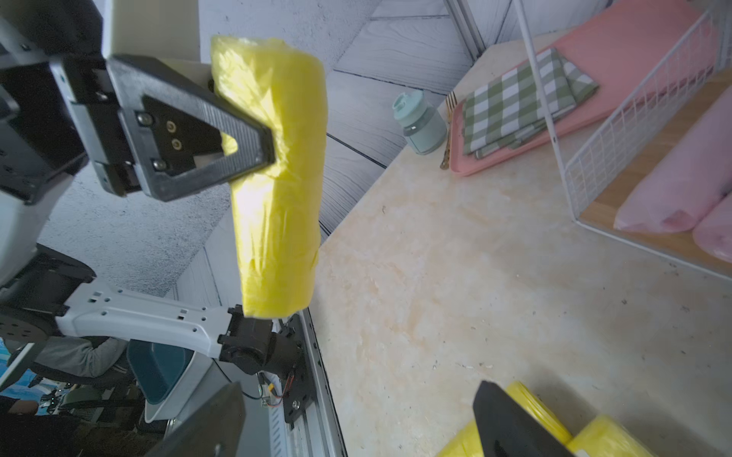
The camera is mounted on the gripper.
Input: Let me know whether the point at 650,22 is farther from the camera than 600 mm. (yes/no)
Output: No
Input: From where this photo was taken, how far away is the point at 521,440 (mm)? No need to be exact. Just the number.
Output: 67
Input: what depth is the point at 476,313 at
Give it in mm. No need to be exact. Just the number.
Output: 308
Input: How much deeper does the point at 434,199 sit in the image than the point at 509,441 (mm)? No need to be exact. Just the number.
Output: 384
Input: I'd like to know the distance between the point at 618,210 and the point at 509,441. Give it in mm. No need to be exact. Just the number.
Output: 287
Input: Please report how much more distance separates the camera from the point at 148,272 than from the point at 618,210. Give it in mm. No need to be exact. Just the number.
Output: 373
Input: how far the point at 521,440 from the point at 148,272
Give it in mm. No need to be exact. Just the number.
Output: 790
